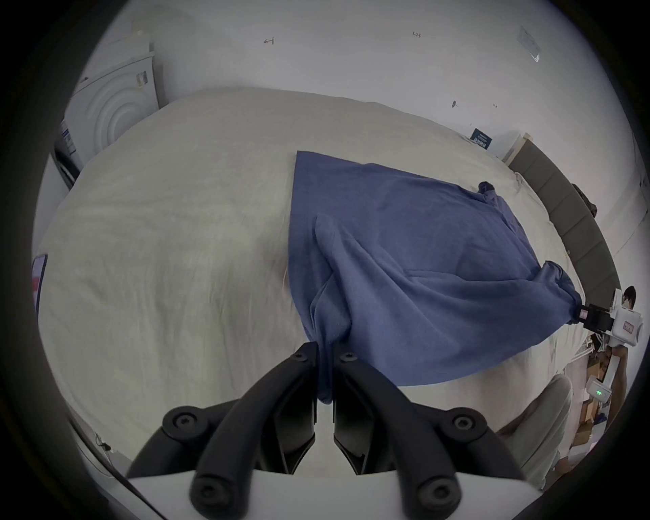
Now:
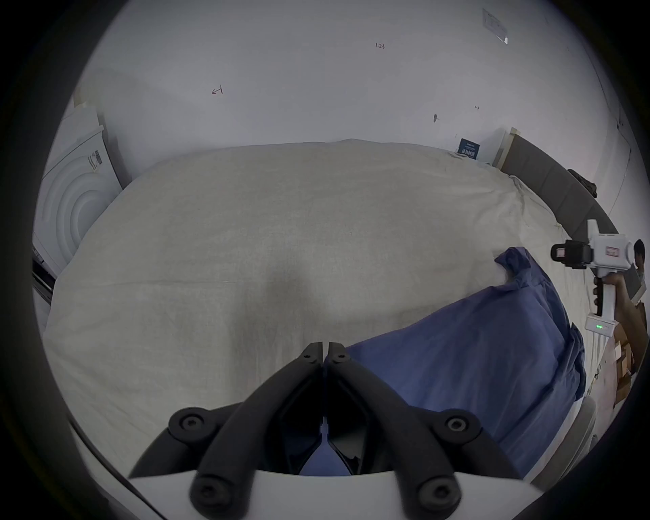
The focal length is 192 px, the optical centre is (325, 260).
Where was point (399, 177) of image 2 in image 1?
[408, 131]
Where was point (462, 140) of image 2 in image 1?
[476, 130]
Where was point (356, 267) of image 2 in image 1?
[364, 155]
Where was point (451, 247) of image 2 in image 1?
[438, 173]
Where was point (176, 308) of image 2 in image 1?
[228, 152]
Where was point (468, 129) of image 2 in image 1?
[483, 122]
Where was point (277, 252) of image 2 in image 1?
[310, 138]
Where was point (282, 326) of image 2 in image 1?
[309, 166]
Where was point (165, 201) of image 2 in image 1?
[215, 109]
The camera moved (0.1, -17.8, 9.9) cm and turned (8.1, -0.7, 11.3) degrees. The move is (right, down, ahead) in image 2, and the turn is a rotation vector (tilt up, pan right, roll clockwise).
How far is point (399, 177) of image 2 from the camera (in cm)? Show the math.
In image 1: (408, 131)
Lens distortion: too large to triangulate
Depth ≈ 46.7 cm
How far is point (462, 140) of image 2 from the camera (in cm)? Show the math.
In image 1: (476, 130)
Lens distortion: too large to triangulate
Depth ≈ 75.0 cm
